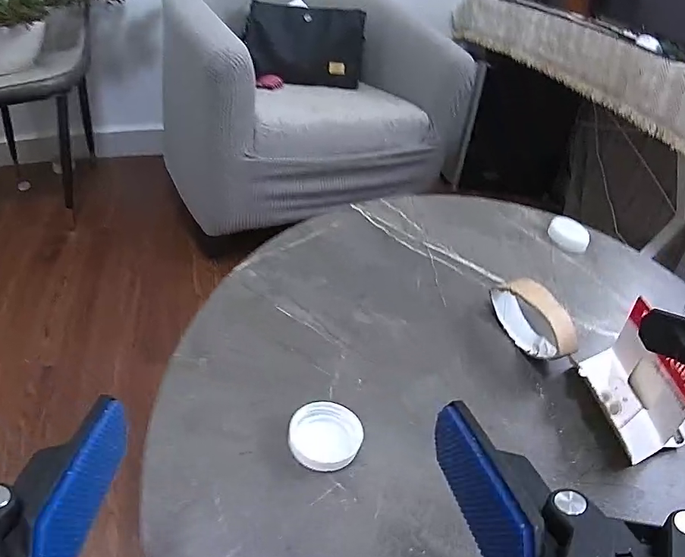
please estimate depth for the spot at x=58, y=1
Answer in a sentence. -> Along the camera's viewing axis, the spot at x=58, y=1 is 917 millimeters out.
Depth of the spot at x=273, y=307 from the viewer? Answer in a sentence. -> The z-distance from the camera to the spot at x=273, y=307 is 258 millimeters.
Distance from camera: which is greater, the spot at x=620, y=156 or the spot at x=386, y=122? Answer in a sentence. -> Checking the spot at x=620, y=156 against the spot at x=386, y=122, the farther from the camera turns out to be the spot at x=620, y=156.
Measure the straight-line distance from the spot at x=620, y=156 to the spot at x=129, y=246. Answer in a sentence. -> The actual distance between the spot at x=620, y=156 and the spot at x=129, y=246 is close to 1604 millimeters.
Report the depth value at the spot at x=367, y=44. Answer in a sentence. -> The photo places the spot at x=367, y=44 at a depth of 1230 millimeters.
